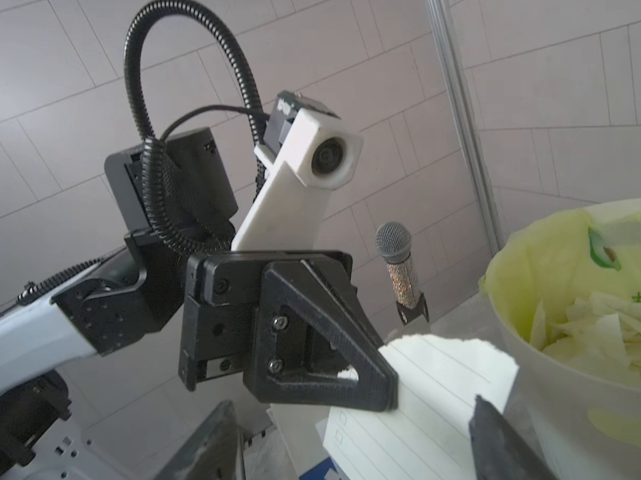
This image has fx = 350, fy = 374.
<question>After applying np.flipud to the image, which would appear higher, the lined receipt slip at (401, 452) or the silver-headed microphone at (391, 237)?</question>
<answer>the lined receipt slip</answer>
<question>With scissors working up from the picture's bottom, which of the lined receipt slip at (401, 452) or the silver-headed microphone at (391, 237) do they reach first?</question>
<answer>the lined receipt slip</answer>
